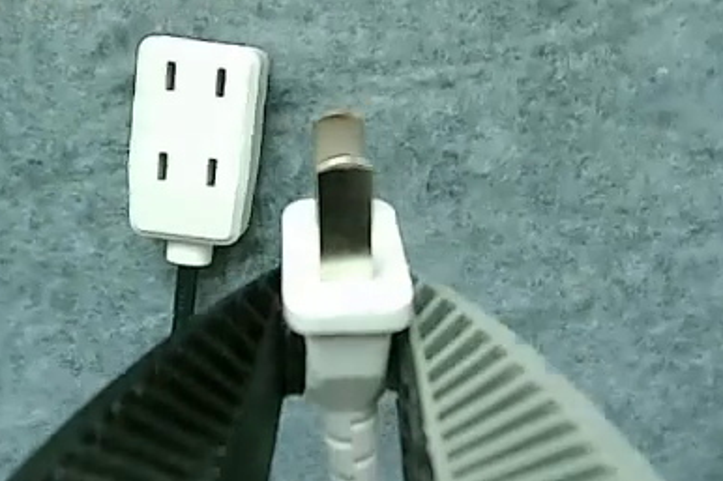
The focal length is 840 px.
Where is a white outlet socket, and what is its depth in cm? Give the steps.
Pixel: (197, 139)
Endpoints: (184, 267), (204, 41)
Apparent size = √((204 - 184)² + (267 - 41)²) = 227 px
True size ≈ 5.9 cm
Distance from the camera = focal length · true size / apparent size = 840 · 5.9 / 227 = 21.8 cm
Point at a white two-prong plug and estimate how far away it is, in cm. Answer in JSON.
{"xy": [345, 279], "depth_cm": 11.4}
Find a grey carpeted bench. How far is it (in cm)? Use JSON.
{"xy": [663, 88], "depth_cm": 23.4}
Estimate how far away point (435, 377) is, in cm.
10.2
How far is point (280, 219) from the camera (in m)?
0.229
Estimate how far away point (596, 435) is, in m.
0.090
